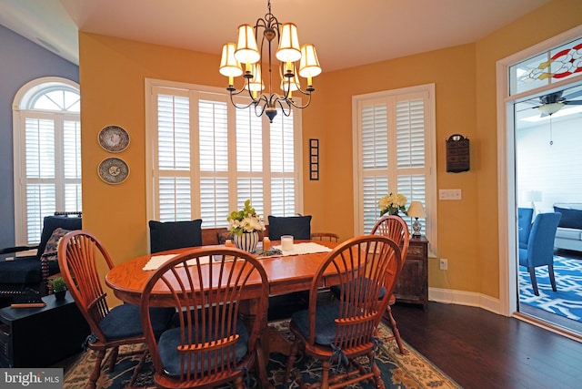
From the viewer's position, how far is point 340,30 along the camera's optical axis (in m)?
2.85

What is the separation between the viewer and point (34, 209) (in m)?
4.17

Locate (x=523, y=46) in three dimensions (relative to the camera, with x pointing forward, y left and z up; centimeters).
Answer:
(265, -215, 136)

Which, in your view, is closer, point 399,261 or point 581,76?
point 399,261

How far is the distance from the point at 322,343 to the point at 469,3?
2908 millimetres

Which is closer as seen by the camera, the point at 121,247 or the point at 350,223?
the point at 121,247

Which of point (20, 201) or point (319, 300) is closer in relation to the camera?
point (319, 300)

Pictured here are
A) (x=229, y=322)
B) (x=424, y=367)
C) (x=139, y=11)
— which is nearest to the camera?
(x=229, y=322)

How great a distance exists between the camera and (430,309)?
3.03 m

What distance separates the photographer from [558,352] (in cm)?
219

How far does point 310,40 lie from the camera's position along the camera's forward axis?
306 cm

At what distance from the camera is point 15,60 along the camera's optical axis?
4.08 meters

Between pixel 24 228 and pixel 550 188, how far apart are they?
9.62 m

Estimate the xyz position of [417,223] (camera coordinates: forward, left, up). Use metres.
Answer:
(3.19, -1.41, -0.32)

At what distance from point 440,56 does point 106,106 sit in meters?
3.64

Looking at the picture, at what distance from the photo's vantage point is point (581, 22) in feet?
7.35

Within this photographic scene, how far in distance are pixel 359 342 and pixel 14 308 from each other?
2400mm

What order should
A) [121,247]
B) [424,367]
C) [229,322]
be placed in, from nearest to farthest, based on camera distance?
[229,322]
[424,367]
[121,247]

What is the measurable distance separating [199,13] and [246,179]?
1727 mm

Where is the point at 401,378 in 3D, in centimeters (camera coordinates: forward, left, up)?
(189, -73, -121)

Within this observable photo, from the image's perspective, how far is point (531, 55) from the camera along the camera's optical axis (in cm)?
259

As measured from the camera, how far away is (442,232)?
10.7 ft

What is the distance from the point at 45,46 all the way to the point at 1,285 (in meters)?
3.27
